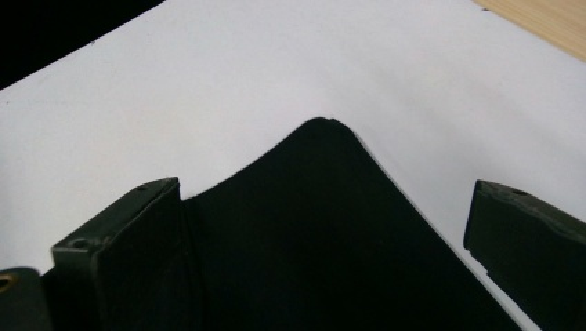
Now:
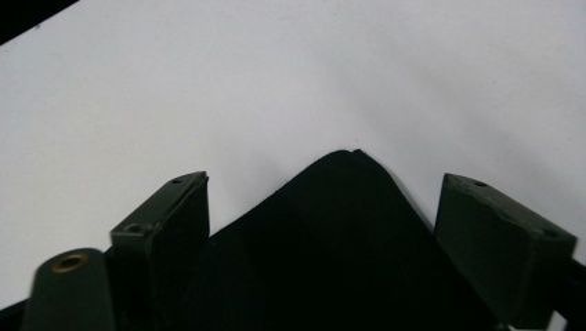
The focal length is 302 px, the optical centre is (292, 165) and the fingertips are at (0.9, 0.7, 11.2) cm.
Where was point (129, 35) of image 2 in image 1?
[165, 47]
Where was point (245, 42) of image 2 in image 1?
[252, 51]
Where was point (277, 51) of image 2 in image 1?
[276, 57]
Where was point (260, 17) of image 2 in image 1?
[264, 34]
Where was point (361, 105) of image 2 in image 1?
[336, 91]
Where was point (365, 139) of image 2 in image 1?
[338, 114]
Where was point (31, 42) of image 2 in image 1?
[88, 53]
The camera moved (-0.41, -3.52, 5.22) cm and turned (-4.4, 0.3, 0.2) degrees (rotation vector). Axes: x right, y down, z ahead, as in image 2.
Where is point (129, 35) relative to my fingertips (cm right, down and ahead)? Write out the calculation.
Match in image 1: (165, 47)
Lens distortion: small
Corrected for the turn = (165, 47) rotated by (4.4, -0.3, -0.2) degrees = (158, 20)
Shift in x = 158 - 129 = 29 px
Pixels from centre = 158 - 292 = -134 px
Depth = (focal length * move right - pixels from centre * move ahead) / shift = (302 * (-0.41) - (-134) * 5.22) / 29 = (-123.82 - (-699.48)) / 29 = 575.66 / 29 = 19.9 cm
Right of the camera ≈ -10.9 cm
Down from the camera ≈ -8.7 cm
Offset = (right, down, depth) - fingertips = (-10.9, -8.7, 19.9) - (0.9, 0.7, 11.2) = (-11.8, -9.4, 8.7) cm
Between the fingers? no
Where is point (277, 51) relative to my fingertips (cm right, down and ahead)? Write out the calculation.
Match in image 1: (276, 57)
Lens distortion: small
Corrected for the turn = (276, 57) rotated by (4.4, -0.3, -0.2) degrees = (273, 30)
Shift in y = 30 - 51 = -21 px
Pixels from centre = 30 - 165 = -135 px
Depth = (focal length * move down - pixels from centre * move ahead) / shift = (302 * (-3.52) - (-135) * 5.22) / (-21) = (-1063.04 - (-704.7)) / (-21) = -358.34 / (-21) = 17.1 cm
Right of the camera = (x - centre x) * depth / focal length = (277 - 292) * 17.1 / 302 = -0.8 cm
Down from the camera = (y - centre y) * depth / focal length = (51 - 165) * 17.1 / 302 = -6.5 cm
Offset = (right, down, depth) - fingertips = (-0.8, -6.5, 17.1) - (0.9, 0.7, 11.2) = (-1.7, -7.2, 5.9) cm
Between the fingers? no
